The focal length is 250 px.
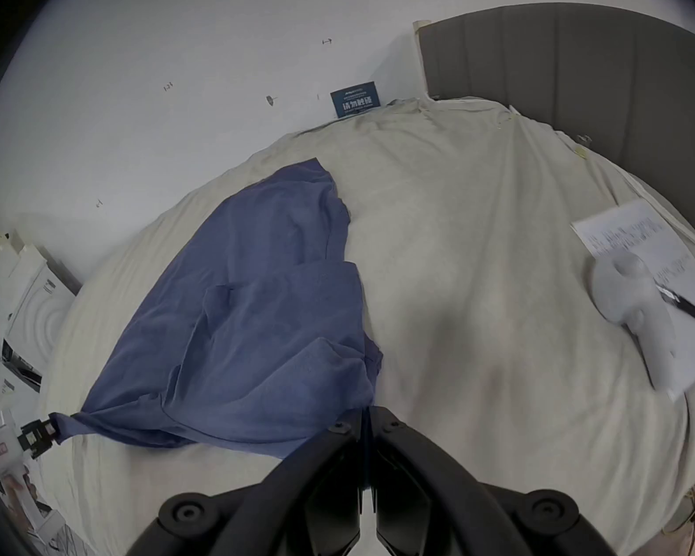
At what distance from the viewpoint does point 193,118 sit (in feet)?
2.48

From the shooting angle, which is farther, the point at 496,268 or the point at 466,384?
the point at 496,268

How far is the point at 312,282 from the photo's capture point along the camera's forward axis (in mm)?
239

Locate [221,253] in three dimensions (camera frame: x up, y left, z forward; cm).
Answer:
(3.7, 17.8, 32.6)

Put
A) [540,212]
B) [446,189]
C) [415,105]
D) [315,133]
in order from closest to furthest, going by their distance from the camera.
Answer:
1. [540,212]
2. [446,189]
3. [415,105]
4. [315,133]

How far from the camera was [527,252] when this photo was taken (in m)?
0.19

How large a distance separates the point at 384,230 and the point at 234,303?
0.608ft

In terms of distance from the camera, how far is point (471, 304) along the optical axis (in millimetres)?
181

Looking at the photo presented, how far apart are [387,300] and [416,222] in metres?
0.10

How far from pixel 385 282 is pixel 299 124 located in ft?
3.06

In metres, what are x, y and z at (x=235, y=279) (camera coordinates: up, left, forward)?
(0.000, 0.135, 0.284)

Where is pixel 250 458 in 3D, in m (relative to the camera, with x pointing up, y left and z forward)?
(-0.146, 0.085, 0.161)

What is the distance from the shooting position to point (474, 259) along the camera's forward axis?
208mm

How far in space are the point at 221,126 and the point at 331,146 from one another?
61.1 cm

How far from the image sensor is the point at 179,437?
0.607 feet

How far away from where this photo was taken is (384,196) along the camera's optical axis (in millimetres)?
316

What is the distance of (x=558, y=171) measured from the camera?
0.798 ft

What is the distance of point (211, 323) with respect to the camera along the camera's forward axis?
0.829ft

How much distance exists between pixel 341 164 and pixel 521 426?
1.520 feet

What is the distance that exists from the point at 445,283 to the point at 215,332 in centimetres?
24.0

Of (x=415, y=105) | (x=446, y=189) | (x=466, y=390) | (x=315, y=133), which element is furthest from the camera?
(x=315, y=133)

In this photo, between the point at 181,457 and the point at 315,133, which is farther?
the point at 315,133

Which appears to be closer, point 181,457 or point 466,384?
point 466,384
